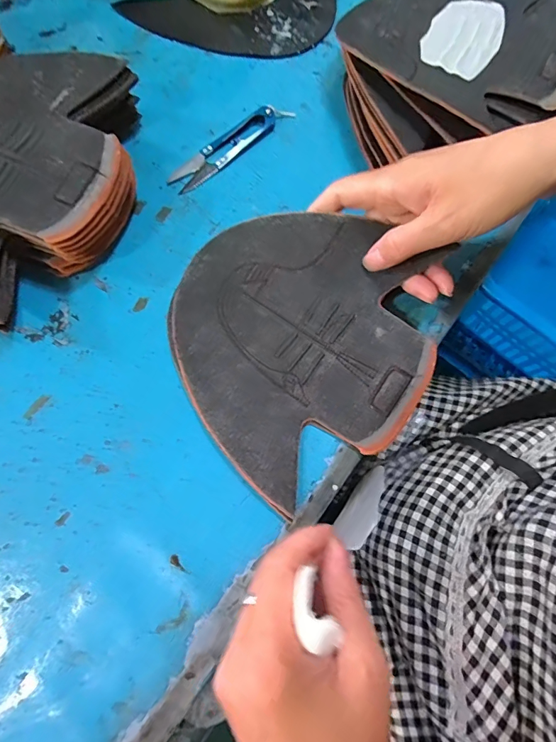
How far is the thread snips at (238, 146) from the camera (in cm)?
32.7
